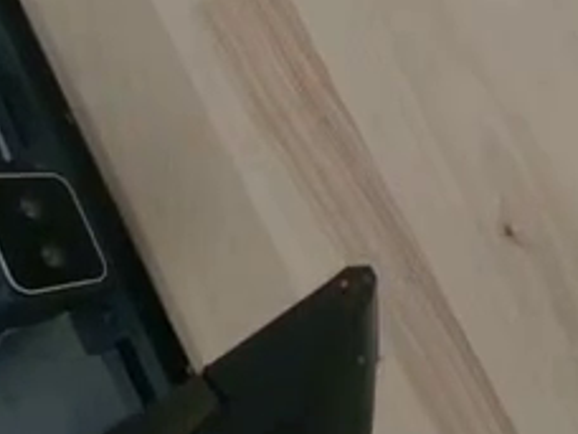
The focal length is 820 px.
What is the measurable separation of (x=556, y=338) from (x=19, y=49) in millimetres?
230

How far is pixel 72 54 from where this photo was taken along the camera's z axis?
33.4 centimetres

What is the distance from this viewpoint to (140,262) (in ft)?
1.068

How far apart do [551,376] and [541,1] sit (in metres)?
0.126

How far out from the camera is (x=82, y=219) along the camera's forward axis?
0.312 metres

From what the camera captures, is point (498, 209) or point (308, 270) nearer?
point (498, 209)

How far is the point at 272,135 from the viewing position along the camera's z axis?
30.1 cm

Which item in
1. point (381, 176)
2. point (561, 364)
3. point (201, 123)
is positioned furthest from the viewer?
point (201, 123)

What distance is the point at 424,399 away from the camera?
0.925ft

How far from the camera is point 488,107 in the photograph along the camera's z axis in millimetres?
269

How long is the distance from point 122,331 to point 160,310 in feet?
0.048

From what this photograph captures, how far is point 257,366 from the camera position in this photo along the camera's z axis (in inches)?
3.02

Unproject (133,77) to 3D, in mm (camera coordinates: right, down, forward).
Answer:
(-56, -53, 323)

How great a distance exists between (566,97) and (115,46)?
0.561 feet

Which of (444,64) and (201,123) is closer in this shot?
(444,64)

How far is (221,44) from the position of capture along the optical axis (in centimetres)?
30.8

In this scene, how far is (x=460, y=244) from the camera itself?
0.901 ft

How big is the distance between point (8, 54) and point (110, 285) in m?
0.101

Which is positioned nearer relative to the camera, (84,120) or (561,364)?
(561,364)

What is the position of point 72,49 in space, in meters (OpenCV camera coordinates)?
(-0.080, -0.065, 0.334)

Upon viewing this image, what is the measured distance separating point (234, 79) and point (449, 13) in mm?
83

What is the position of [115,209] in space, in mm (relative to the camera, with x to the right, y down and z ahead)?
(-62, -4, 328)

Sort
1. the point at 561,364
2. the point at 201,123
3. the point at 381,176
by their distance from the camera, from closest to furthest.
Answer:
the point at 561,364 → the point at 381,176 → the point at 201,123
